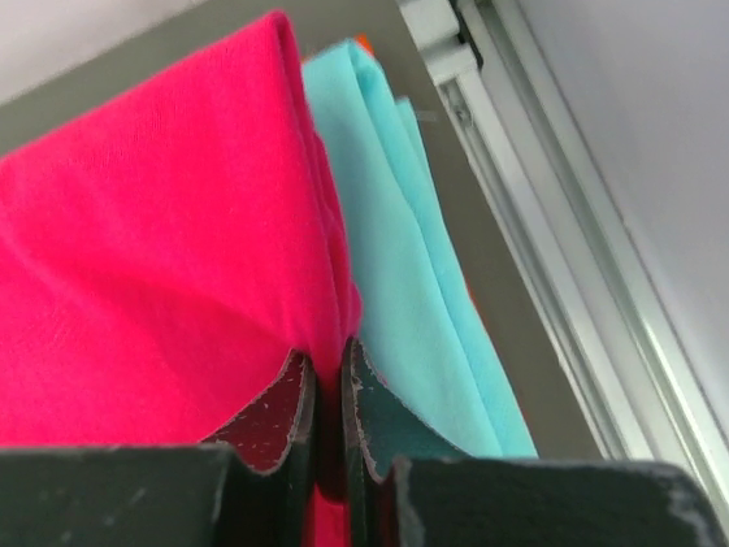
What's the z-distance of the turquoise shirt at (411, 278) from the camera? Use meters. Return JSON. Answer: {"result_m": 0.168}
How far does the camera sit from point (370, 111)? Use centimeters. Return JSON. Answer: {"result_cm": 17.1}
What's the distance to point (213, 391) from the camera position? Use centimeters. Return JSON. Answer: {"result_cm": 15.0}
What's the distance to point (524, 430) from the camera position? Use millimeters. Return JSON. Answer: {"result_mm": 176}
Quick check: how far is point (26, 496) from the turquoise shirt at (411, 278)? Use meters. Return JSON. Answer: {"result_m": 0.143}
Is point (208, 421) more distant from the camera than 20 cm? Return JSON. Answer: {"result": false}
